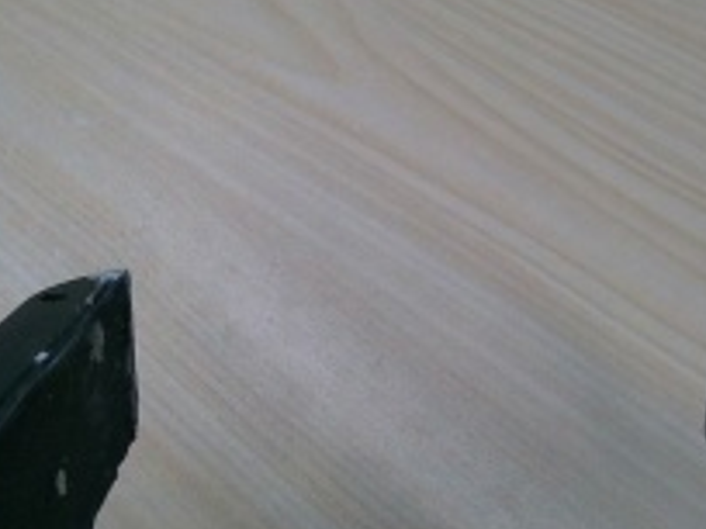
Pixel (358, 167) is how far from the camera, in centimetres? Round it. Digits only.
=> 19
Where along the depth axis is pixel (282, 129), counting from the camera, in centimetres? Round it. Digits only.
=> 20
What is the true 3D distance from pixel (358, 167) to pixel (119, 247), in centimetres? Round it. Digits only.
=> 6
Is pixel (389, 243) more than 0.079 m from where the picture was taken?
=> yep
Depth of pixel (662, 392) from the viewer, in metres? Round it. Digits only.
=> 0.16
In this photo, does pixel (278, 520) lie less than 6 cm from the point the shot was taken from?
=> nope
